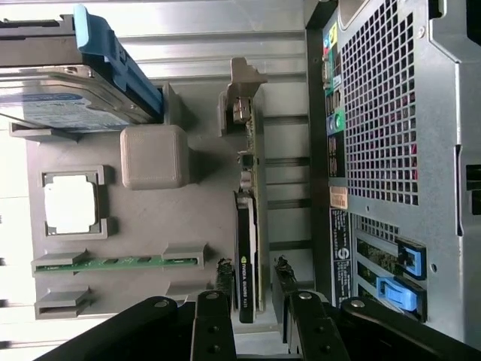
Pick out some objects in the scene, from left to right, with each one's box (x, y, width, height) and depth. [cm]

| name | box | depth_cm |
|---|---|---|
| hard drive | [0, 5, 163, 127] | 12.7 |
| gray component tray | [27, 81, 219, 233] | 27.6 |
| green RAM stick | [35, 256, 163, 16] | 25.4 |
| CPU processor | [38, 165, 75, 76] | 25.5 |
| gray plastic box | [120, 125, 69, 65] | 13.2 |
| metal computer case | [329, 0, 152, 347] | 14.0 |

